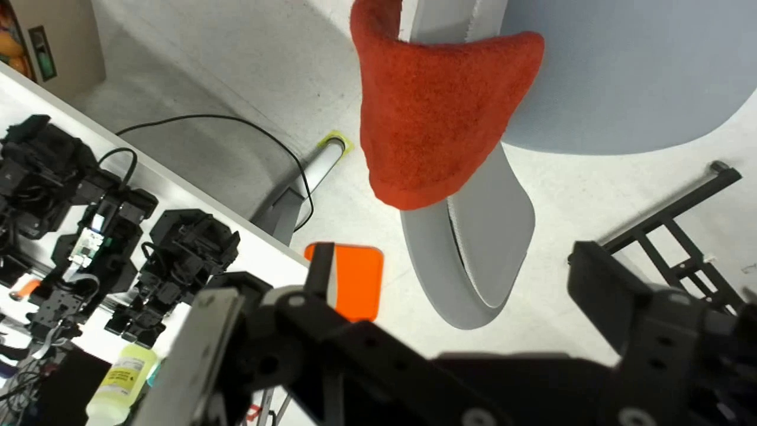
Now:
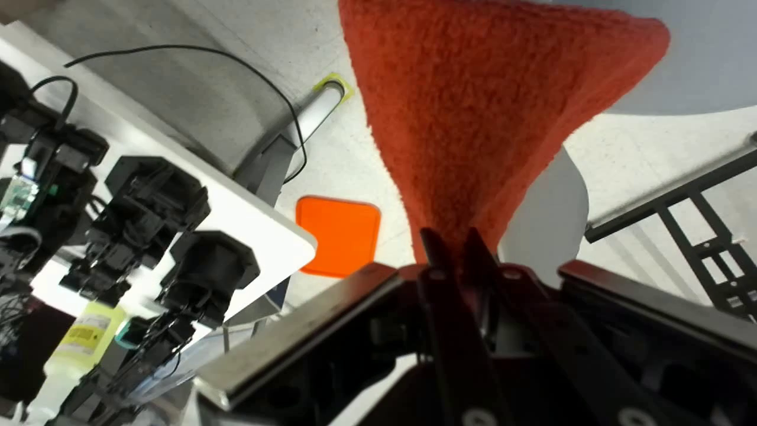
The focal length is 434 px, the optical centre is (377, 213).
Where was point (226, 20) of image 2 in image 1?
[240, 92]
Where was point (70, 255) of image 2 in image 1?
[113, 303]
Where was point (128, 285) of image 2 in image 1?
[163, 327]
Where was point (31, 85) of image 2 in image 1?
[98, 157]
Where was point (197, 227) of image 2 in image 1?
[226, 268]
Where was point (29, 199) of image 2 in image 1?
[95, 248]
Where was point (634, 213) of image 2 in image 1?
[617, 241]
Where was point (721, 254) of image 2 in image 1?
[697, 273]
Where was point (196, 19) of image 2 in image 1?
[213, 93]
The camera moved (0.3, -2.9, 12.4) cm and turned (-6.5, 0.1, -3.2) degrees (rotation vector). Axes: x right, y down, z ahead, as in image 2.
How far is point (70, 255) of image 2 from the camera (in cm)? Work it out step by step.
Match in image 1: (113, 303)
Lens distortion: small
Without the rotation = (113, 303) rotated by (6.5, -0.1, 3.2) degrees = (113, 238)
Parallax in x = 113 − 70 = 43 px
Pixels from centre = 113 − 377 = -264 px
Depth = (focal length × move right − pixels from centre × move ahead) / parallax = (434 × 0.3 − (-264) × 12.4) / 43 = (130.2 − (-3273.6)) / 43 = 3403.8 / 43 = 79.2 cm
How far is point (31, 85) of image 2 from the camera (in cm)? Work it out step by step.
Match in image 1: (98, 157)
Lens distortion: small
Without the rotation = (98, 157) rotated by (6.5, -0.1, 3.2) degrees = (95, 90)
Parallax in x = 95 − 31 = 64 px
Pixels from centre = 95 − 377 = -282 px
Depth = (focal length × move right − pixels from centre × move ahead) / parallax = (434 × 0.3 − (-282) × 12.4) / 64 = (130.2 − (-3496.8)) / 64 = 3627 / 64 = 56.7 cm
